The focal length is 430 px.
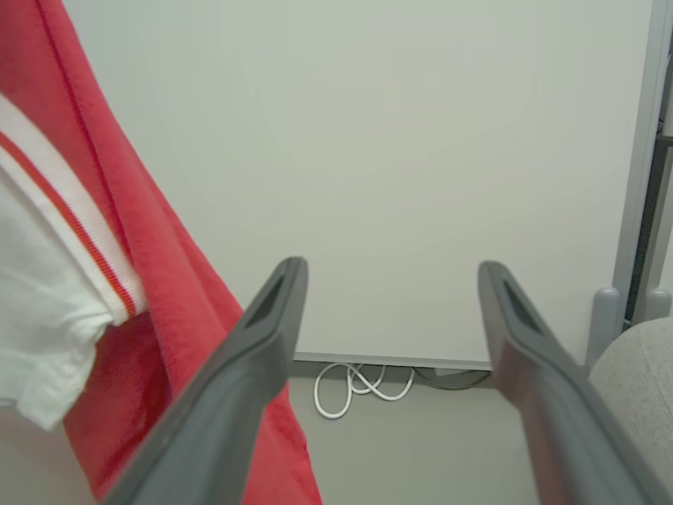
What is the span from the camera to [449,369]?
0.855 metres

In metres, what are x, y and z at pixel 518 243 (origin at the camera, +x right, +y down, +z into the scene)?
(0.295, -0.015, 0.673)

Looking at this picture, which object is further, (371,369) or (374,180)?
(371,369)

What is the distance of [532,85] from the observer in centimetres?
57.6

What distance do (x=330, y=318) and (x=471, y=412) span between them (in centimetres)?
31.7

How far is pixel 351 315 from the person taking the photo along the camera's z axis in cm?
81.6

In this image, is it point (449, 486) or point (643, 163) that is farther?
point (449, 486)

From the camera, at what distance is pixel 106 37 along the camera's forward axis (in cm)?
73.0

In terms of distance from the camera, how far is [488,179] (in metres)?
0.646

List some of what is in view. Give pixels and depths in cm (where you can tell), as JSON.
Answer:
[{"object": "looped white cable", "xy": [360, 384]}, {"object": "pale partition panel", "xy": [383, 113], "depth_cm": 65.2}]

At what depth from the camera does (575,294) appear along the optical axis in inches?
26.78

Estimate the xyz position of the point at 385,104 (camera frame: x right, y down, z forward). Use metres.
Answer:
(0.073, -0.224, 0.646)

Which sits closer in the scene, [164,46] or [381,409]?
[164,46]

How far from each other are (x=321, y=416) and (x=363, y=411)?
0.261ft

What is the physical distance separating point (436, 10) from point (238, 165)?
0.397 m

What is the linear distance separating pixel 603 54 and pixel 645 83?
0.071 meters

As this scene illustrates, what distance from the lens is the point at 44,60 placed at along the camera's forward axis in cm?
15.4

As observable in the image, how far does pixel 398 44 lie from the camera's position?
608mm
